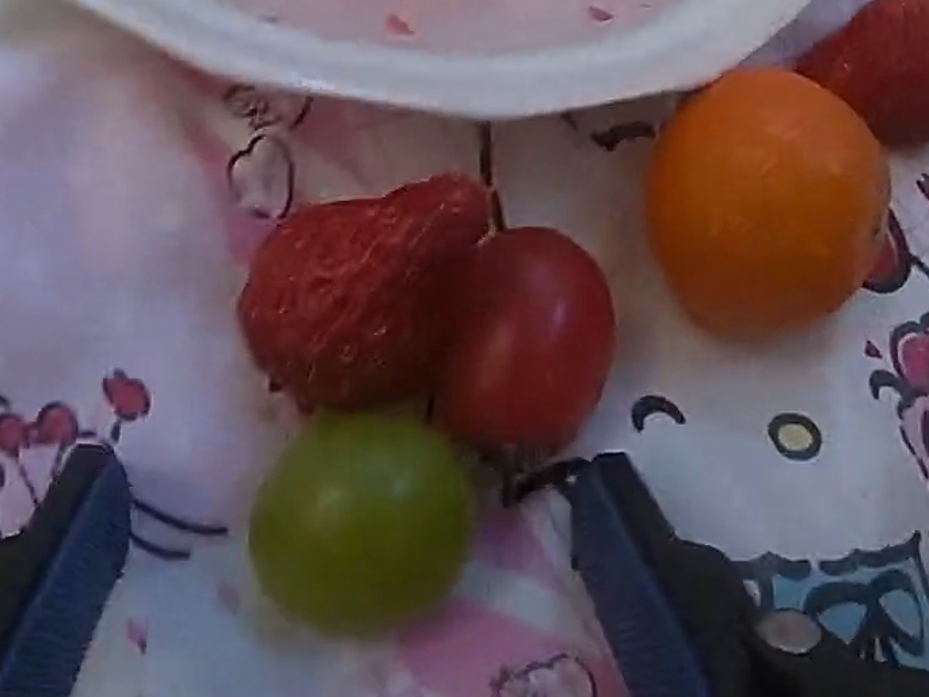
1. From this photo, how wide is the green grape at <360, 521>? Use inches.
1.2 inches
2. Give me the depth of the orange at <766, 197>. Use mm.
111 millimetres
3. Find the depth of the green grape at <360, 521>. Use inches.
4.1 inches
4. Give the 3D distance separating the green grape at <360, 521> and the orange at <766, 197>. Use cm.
7.3 centimetres
